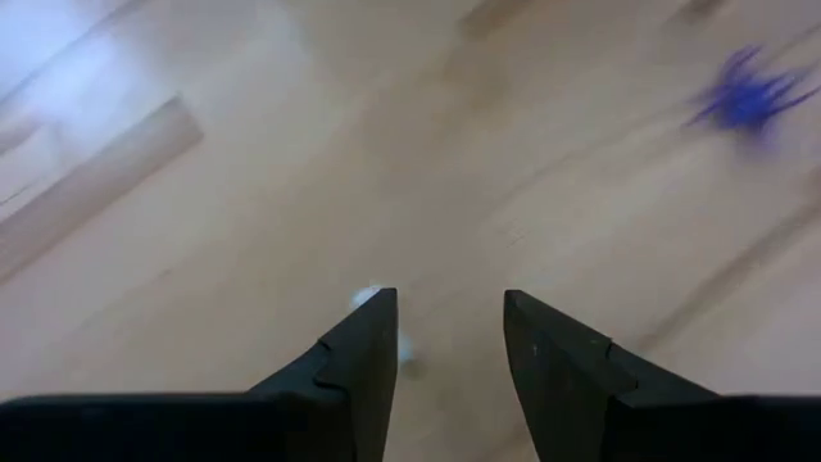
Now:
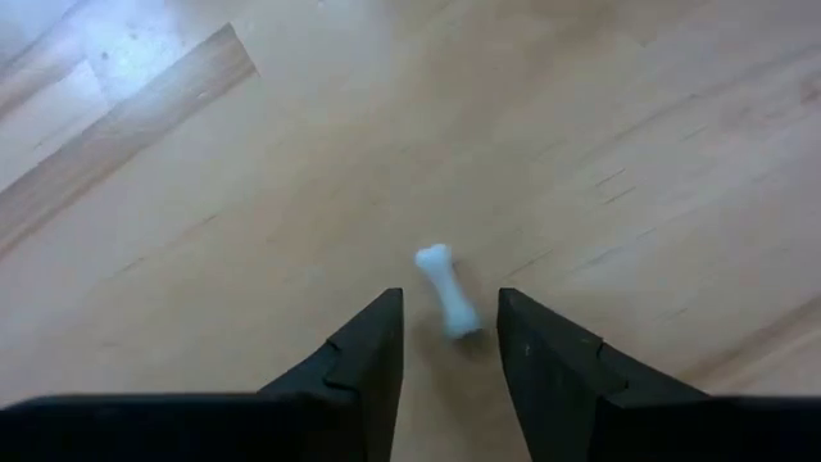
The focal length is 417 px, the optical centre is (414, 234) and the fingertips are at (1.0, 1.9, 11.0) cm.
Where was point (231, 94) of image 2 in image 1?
[182, 158]
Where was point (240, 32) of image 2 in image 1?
[189, 103]
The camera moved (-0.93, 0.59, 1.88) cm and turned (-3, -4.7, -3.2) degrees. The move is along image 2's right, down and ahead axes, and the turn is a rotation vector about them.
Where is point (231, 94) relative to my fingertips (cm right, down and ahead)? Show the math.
Match in image 1: (182, 158)
Lens distortion: small
With the camera's turn undone = (182, 158) rotated by (3, 4.7, 3.2) degrees = (228, 127)
Shift in y = 127 - 94 = 33 px
Pixels from centre = 127 - 234 = -107 px
Depth = (focal length * move down - pixels from centre * move ahead) / shift = (417 * 0.59 - (-107) * 1.88) / 33 = (246.03 - (-201.16)) / 33 = 447.19 / 33 = 13.6 cm
Right of the camera = (x - centre x) * depth / focal length = (231 - 414) * 13.6 / 417 = -6.0 cm
Down from the camera = (y - centre y) * depth / focal length = (94 - 234) * 13.6 / 417 = -4.6 cm
Offset = (right, down, depth) - fingertips = (-6.0, -4.6, 13.6) - (1.0, 1.9, 11.0) = (-7.0, -6.5, 2.6) cm
Would the fingertips close on that exact spot? no
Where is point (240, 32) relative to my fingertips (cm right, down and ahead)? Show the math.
Match in image 1: (189, 103)
Lens distortion: small
With the camera's turn undone = (189, 103) rotated by (3, 4.7, 3.2) degrees = (236, 73)
Shift in y = 73 - 32 = 41 px
Pixels from centre = 73 - 234 = -161 px
Depth = (focal length * move down - pixels from centre * move ahead) / shift = (417 * 0.59 - (-161) * 1.88) / 41 = (246.03 - (-302.68)) / 41 = 548.71 / 41 = 13.4 cm
Right of the camera = (x - centre x) * depth / focal length = (240 - 414) * 13.4 / 417 = -5.6 cm
Down from the camera = (y - centre y) * depth / focal length = (32 - 234) * 13.4 / 417 = -6.5 cm
Offset = (right, down, depth) - fingertips = (-5.6, -6.5, 13.4) - (1.0, 1.9, 11.0) = (-6.6, -8.4, 2.4) cm
Would the fingertips close on that exact spot? no
